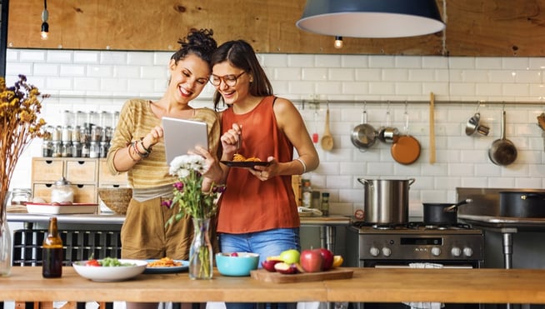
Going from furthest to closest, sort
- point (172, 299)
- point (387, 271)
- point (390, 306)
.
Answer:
point (390, 306), point (387, 271), point (172, 299)

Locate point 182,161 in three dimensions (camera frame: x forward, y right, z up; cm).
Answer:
(260, -32, -3)

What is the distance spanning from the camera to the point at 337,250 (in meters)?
5.82

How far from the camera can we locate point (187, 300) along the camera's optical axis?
93.8 inches

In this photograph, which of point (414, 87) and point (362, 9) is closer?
point (362, 9)

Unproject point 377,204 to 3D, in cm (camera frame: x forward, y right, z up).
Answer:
(528, 77, -36)

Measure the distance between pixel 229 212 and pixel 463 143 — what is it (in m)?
3.41

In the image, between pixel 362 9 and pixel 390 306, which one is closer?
pixel 362 9

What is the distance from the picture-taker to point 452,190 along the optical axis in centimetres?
600

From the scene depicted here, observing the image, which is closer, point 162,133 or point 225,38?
point 162,133

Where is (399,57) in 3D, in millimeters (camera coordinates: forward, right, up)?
(6031, 1055, 803)

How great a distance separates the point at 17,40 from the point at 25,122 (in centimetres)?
359

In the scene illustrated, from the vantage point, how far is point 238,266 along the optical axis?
106 inches

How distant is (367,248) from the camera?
194 inches

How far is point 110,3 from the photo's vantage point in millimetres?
6016

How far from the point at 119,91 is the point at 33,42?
0.81m

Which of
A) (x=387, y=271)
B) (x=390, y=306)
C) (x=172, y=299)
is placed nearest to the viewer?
(x=172, y=299)

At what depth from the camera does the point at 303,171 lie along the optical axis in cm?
313

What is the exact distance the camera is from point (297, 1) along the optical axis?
604cm

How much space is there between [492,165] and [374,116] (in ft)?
3.47

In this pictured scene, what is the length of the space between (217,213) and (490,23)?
12.3ft

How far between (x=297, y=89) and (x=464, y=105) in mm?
1396

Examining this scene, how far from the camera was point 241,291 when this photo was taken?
239 centimetres
